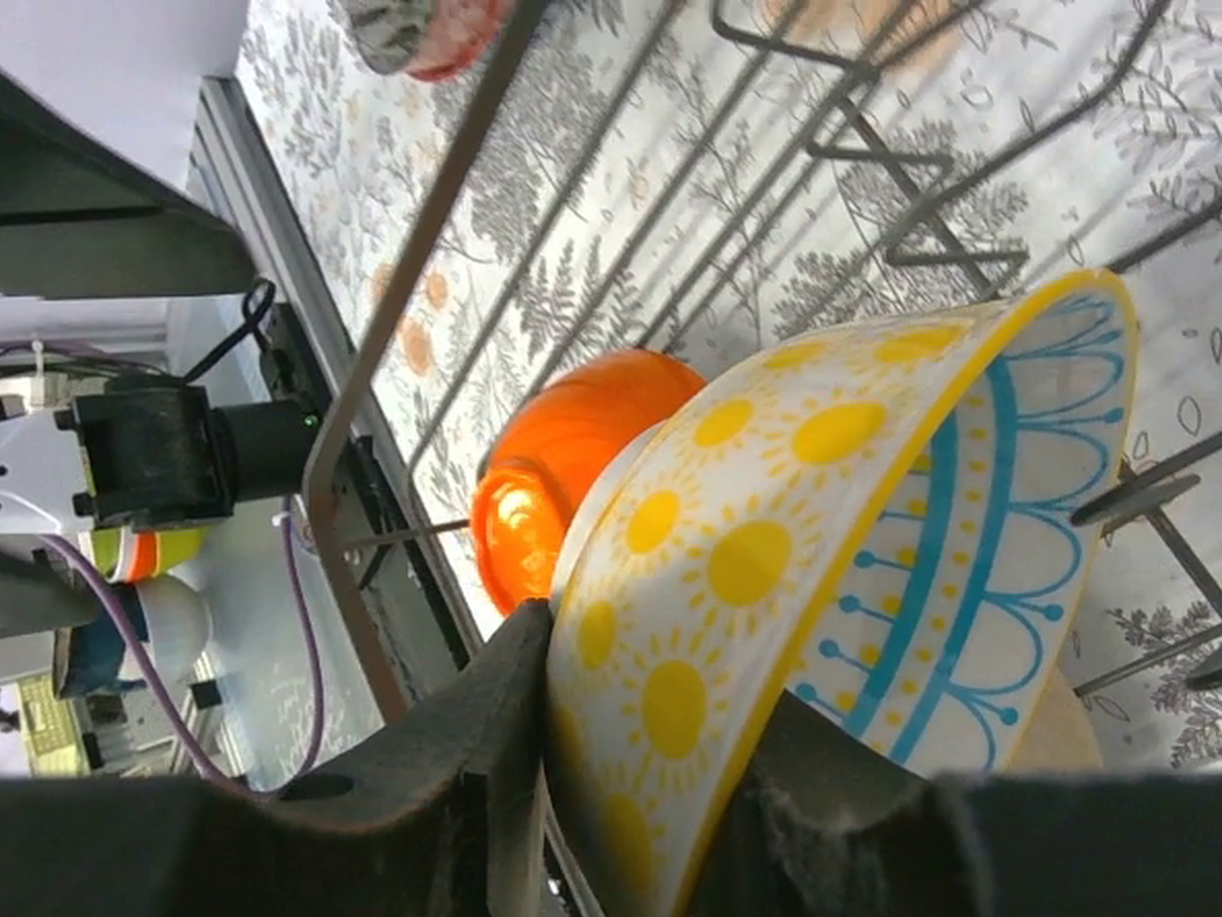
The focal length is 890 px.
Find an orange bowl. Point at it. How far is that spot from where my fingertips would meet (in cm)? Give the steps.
Where the fingertips would meet: pixel (617, 614), depth ≈ 14.9 cm
Orange bowl: pixel (623, 392), depth ≈ 27.9 cm
Ahead = object depth - fingertip depth = 27.9 - 14.9 = 13.0 cm
Right of the fingertips ≈ 0.1 cm
Down from the fingertips ≈ -5.3 cm
Total distance = √(ahead² + right² + down²) = √(13.0² + 0.1² + (-5.3)²) = 14.0 cm
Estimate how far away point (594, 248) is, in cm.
35.7
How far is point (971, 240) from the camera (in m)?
0.239
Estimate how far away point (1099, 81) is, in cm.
20.9
